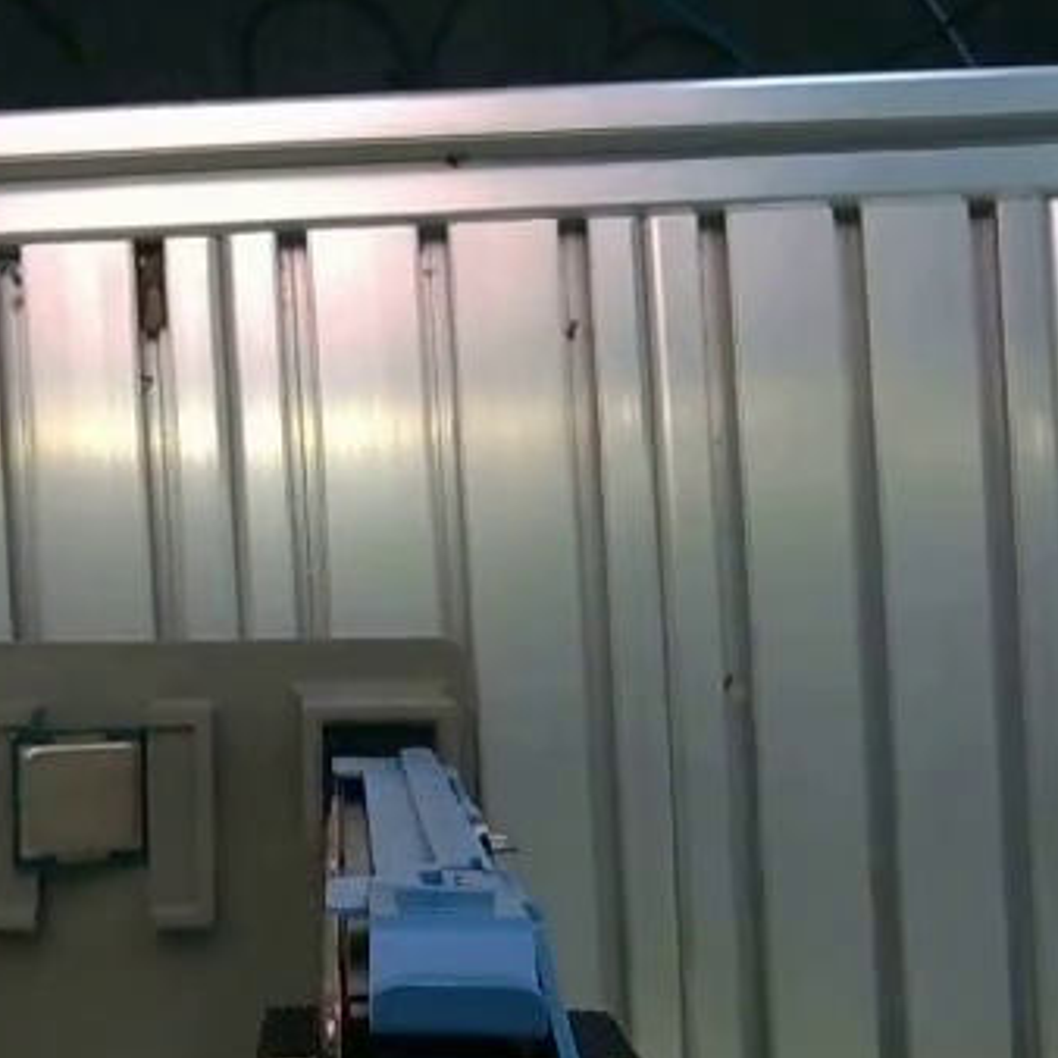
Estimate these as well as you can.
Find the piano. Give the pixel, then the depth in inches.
no piano in this image
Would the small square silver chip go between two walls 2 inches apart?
yes
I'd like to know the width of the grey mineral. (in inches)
not visible
